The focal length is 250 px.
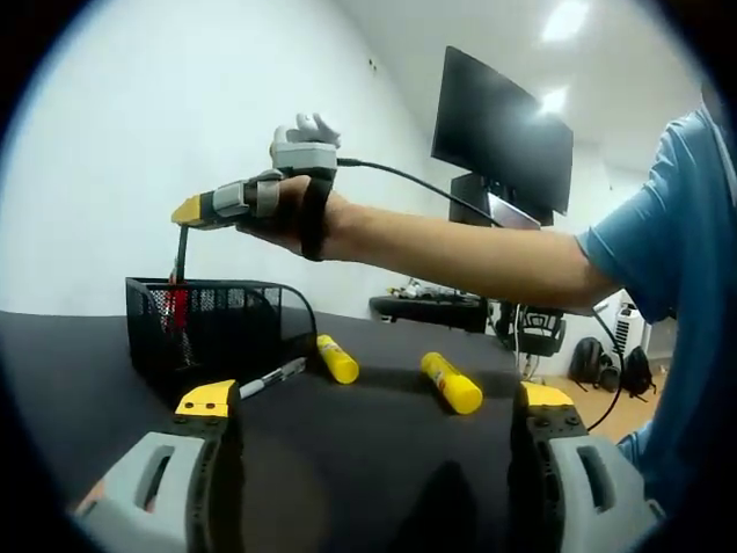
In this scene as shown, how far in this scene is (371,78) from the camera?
118.3 centimetres

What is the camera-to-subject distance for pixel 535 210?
698 millimetres

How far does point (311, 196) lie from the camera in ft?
0.685

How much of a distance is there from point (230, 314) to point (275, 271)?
53.3 centimetres

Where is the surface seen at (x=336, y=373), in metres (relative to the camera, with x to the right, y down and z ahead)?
(-0.035, 0.107, 0.253)

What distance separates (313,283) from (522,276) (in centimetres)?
85.1

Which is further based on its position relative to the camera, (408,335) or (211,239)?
(211,239)

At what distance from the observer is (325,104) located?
2.884 feet

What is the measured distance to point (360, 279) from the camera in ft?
4.194

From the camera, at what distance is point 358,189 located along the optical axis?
3.925 feet

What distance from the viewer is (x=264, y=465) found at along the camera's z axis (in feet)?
0.351

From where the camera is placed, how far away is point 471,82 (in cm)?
48.1

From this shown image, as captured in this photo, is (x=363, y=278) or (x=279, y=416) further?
(x=363, y=278)

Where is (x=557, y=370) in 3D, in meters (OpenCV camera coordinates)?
(1.946, 0.966, 1.825)

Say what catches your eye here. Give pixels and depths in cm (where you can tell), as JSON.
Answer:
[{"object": "mesh holder", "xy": [218, 324]}, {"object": "red pen", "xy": [177, 289]}, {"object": "black table", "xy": [380, 451], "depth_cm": 13.9}, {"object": "marker", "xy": [274, 375], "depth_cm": 23.2}]

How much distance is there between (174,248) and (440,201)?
254.4 cm

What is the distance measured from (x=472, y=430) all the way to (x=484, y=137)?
2.168 feet
